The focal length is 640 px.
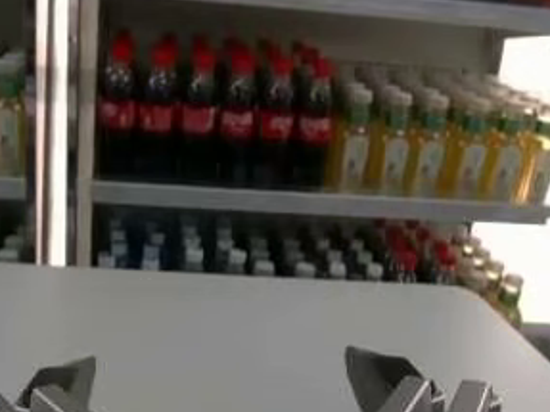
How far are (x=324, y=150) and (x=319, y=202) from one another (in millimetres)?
98

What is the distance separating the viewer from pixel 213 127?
1143 mm

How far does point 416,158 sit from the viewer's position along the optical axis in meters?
1.207

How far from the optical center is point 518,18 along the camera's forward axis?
1.176m

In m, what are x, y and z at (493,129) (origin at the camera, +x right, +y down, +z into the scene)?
(0.400, -0.141, 1.230)

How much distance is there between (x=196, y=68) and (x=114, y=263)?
0.390 metres

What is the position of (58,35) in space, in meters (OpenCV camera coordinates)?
(-0.325, -0.254, 0.928)

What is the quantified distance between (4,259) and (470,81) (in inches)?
39.97

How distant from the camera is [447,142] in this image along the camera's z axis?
1221mm

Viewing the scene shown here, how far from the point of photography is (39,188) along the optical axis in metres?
0.987

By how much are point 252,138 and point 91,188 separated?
0.302 meters

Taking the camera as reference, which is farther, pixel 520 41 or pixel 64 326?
pixel 520 41

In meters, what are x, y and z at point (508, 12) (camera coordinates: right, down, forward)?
(0.402, -0.336, 1.166)

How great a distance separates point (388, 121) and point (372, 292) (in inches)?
23.87

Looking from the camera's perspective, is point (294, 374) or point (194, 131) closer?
point (294, 374)

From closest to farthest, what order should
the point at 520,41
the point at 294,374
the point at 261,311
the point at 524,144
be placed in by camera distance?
the point at 294,374 → the point at 261,311 → the point at 524,144 → the point at 520,41

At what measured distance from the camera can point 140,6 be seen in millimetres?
1349

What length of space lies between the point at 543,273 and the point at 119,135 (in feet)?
4.564

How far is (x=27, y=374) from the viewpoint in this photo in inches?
17.00

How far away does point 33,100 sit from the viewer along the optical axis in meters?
0.943

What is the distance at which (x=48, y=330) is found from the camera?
491mm

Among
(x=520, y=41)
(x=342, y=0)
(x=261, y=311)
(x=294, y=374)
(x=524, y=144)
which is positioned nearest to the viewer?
(x=294, y=374)
